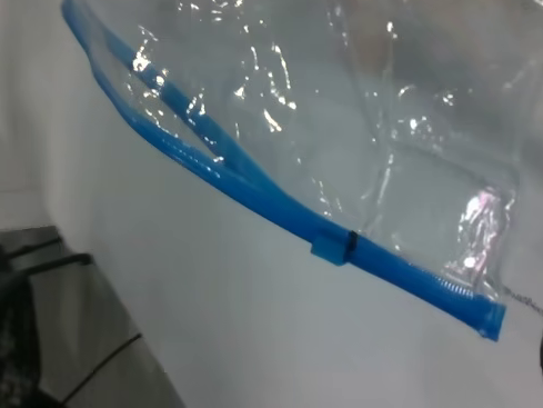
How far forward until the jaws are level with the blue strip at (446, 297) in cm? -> 9.1
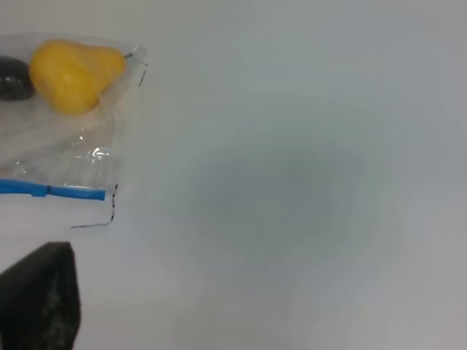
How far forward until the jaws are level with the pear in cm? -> 39.1
